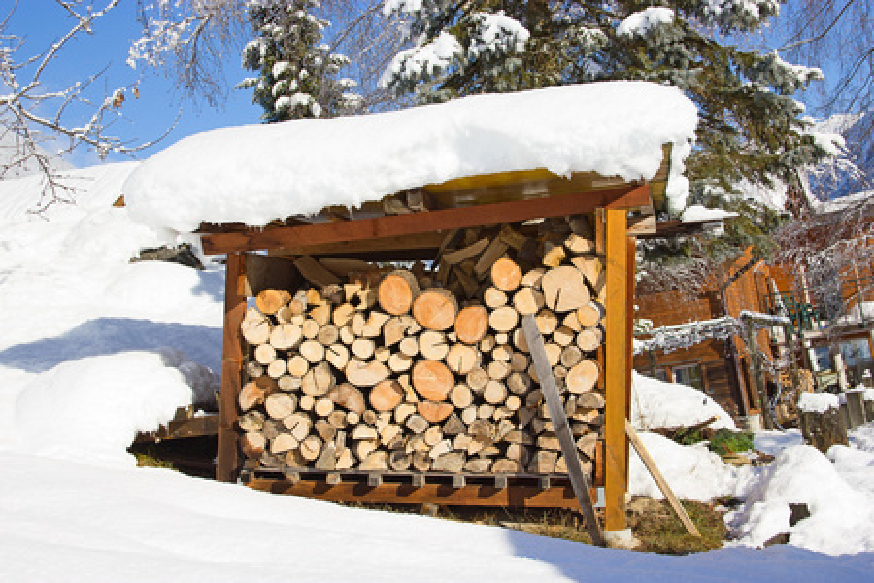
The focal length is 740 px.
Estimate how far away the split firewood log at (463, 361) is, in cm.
566.0
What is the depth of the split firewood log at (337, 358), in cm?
589.5
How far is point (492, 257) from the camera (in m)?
5.88
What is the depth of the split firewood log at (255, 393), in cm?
597.3
